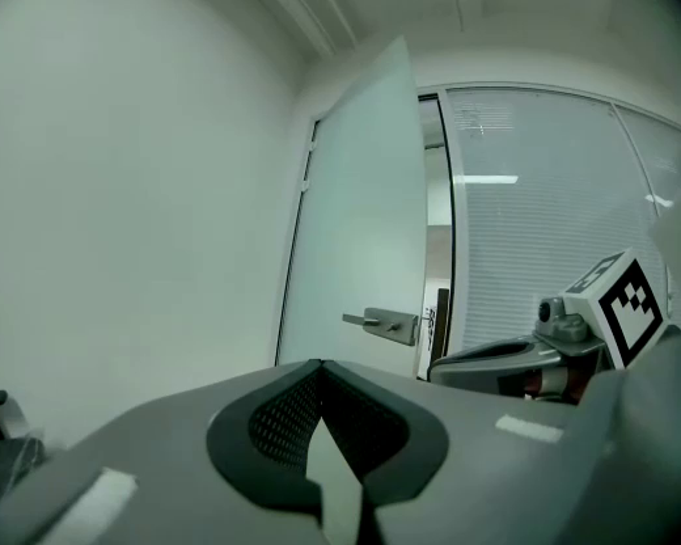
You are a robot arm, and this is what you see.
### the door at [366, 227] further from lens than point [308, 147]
nope

